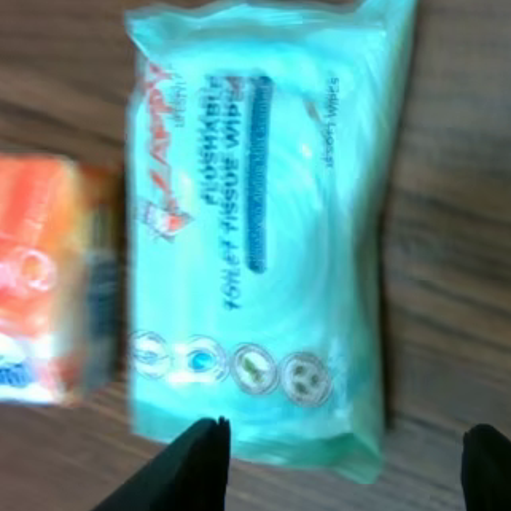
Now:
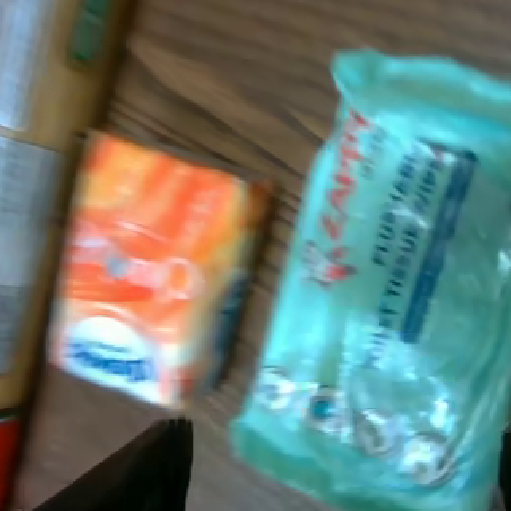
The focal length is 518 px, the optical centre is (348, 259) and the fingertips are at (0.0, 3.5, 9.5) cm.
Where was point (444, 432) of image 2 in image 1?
[313, 348]
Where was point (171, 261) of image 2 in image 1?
[21, 256]
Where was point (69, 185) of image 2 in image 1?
out of view
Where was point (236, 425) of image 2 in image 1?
[131, 405]
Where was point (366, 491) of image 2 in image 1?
[265, 430]
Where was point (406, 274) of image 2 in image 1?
[237, 206]
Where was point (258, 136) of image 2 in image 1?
[97, 124]
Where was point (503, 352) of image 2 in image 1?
[338, 255]
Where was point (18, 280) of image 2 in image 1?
out of view
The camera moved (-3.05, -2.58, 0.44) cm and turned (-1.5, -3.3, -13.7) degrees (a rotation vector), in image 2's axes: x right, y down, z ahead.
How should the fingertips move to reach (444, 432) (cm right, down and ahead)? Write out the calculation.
In image 1: (313, 348)
Lens distortion: small
Without the rotation = (313, 348) rotated by (1.5, 3.3, 13.7) degrees = (324, 327)
Shift in x = 324 - 444 = -120 px
Pixels from centre = 324 - 348 = -24 px
Depth = (focal length * move right - pixels from centre * move ahead) / shift = (518 * (-3.05) - (-24) * 0.44) / (-120) = (-1579.9 - (-10.56)) / (-120) = -1569.34 / (-120) = 13.1 cm
Right of the camera = (x - centre x) * depth / focal length = (444 - 348) * 13.1 / 518 = 2.4 cm
Down from the camera = (y - centre y) * depth / focal length = (432 - 259) * 13.1 / 518 = 4.4 cm
From the fingertips = (right, down, depth) - fingertips = (2.4, 4.4, 13.1) - (0.0, 3.5, 9.5) = (2.4, 0.9, 3.6) cm
Between the fingers? no
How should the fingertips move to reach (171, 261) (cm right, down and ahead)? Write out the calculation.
In image 1: (21, 256)
Lens distortion: small
Without the rotation = (21, 256) rotated by (1.5, 3.3, 13.7) degrees = (71, 171)
Shift in x = 71 - 171 = -100 px
Pixels from centre = 71 - 348 = -277 px
Depth = (focal length * move right - pixels from centre * move ahead) / shift = (518 * (-3.05) - (-277) * 0.44) / (-100) = (-1579.9 - (-121.88)) / (-100) = -1458.02 / (-100) = 14.6 cm
Right of the camera = (x - centre x) * depth / focal length = (171 - 348) * 14.6 / 518 = -5.0 cm
Down from the camera = (y - centre y) * depth / focal length = (261 - 259) * 14.6 / 518 = 0.1 cm
From the fingertips = (right, down, depth) - fingertips = (-5.0, 0.1, 14.6) - (0.0, 3.5, 9.5) = (-5.0, -3.4, 5.1) cm
Between the fingers? no
